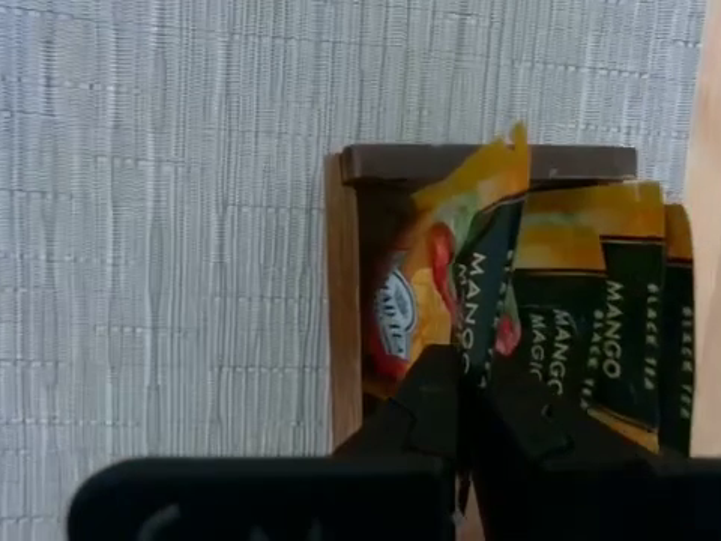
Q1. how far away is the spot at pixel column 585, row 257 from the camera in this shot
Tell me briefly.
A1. The spot at pixel column 585, row 257 appears at a camera distance of 4.3 in.

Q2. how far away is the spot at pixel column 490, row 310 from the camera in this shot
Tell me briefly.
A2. The spot at pixel column 490, row 310 appears at a camera distance of 3.6 in.

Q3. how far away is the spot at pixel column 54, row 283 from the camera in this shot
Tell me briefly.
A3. The spot at pixel column 54, row 283 appears at a camera distance of 6.5 in.

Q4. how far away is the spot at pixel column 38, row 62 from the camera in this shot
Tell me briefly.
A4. The spot at pixel column 38, row 62 appears at a camera distance of 6.3 in.

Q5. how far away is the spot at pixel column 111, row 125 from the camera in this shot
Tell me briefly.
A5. The spot at pixel column 111, row 125 appears at a camera distance of 6.3 in.

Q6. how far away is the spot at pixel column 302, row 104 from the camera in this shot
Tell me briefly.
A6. The spot at pixel column 302, row 104 appears at a camera distance of 6.4 in.

